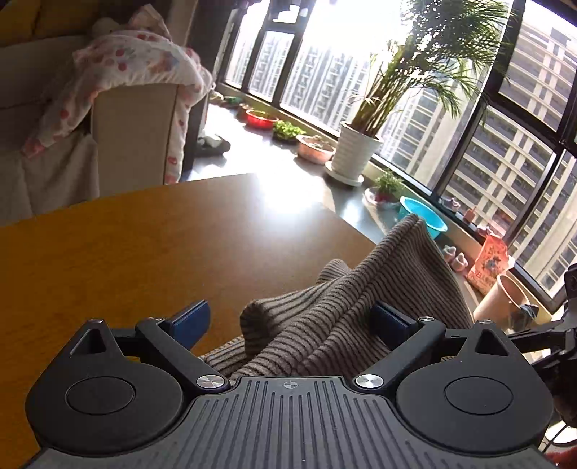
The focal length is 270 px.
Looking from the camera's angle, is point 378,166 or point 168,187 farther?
point 378,166

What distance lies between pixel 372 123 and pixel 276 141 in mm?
989

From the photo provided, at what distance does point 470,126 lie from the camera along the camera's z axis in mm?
1506

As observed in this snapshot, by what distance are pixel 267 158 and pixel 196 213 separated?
71.22 inches

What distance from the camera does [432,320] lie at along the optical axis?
3.63 inches

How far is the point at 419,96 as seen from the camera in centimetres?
171.1

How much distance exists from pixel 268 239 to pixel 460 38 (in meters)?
1.976

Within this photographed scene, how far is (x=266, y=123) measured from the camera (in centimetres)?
254.6

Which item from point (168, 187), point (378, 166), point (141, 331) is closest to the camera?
point (141, 331)

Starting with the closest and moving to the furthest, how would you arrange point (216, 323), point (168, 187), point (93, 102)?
point (216, 323), point (168, 187), point (93, 102)

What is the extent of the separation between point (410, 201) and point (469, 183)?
0.522 meters

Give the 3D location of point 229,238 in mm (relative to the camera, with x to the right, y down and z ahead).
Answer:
(-64, 0, 285)

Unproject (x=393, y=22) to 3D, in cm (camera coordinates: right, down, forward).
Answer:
(87.0, -179.5, 158.8)

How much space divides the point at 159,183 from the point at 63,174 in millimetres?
328

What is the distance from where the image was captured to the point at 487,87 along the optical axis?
4.292 feet

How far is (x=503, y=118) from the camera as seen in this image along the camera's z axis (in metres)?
1.324

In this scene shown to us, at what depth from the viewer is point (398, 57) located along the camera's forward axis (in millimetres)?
1467

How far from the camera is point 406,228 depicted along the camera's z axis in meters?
0.170

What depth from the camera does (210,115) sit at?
2.543 m

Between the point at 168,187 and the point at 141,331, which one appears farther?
the point at 168,187

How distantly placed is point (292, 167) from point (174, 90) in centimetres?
146.3

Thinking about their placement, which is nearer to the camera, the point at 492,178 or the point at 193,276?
the point at 193,276

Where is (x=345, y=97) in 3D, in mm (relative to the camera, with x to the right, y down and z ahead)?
(527, -1324, 2264)
